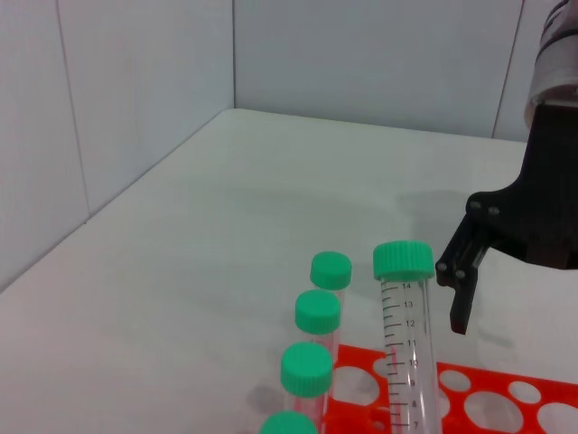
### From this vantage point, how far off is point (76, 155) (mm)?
486mm

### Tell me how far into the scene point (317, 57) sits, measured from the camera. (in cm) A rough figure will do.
77cm

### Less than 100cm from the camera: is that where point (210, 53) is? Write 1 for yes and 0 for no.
1

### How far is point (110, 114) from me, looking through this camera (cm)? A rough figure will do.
52cm

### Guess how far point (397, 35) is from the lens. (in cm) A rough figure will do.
73cm

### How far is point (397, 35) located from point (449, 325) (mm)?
454mm

